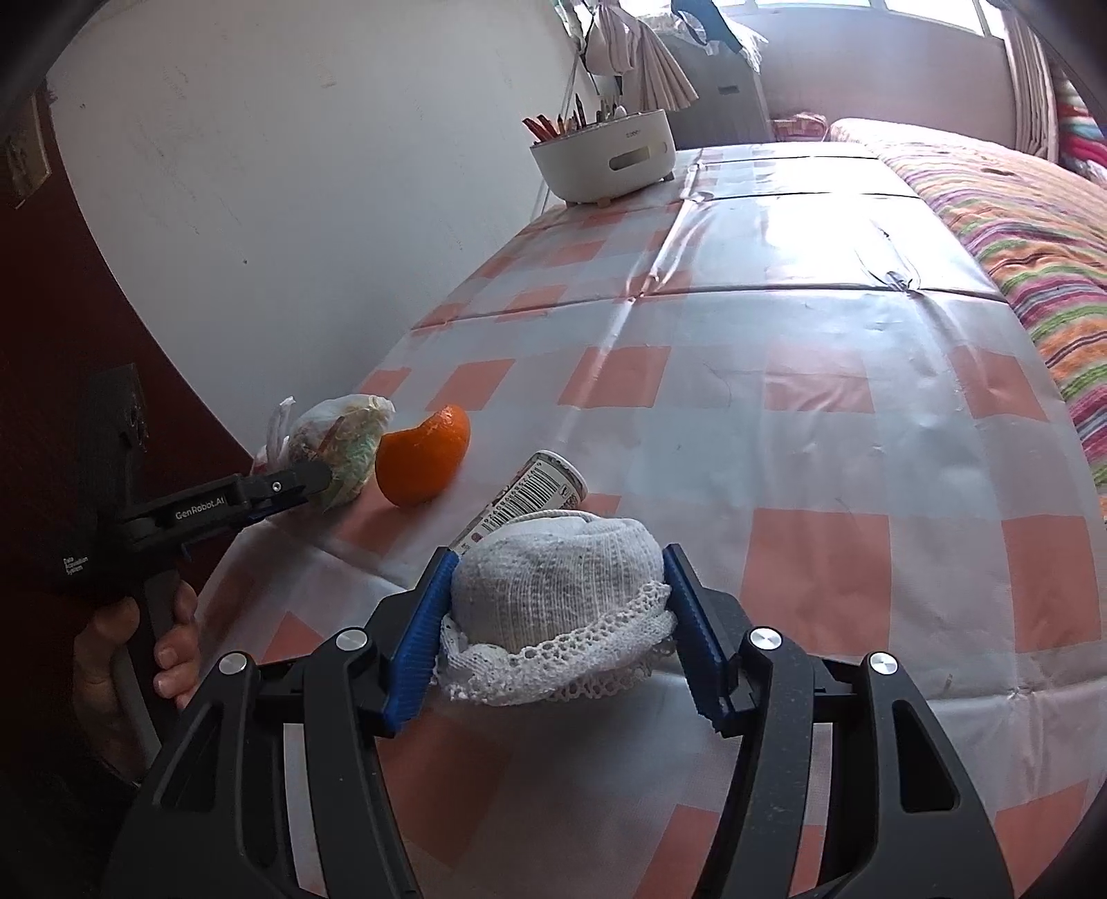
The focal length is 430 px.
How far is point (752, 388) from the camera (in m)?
0.197
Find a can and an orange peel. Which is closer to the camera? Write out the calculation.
Can: pixel (533, 492), depth ≈ 16.6 cm
Orange peel: pixel (423, 457), depth ≈ 21.5 cm
Depths: 16.6 < 21.5
Closer to the camera: can
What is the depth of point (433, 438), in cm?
21.6
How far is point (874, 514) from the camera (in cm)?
12.8
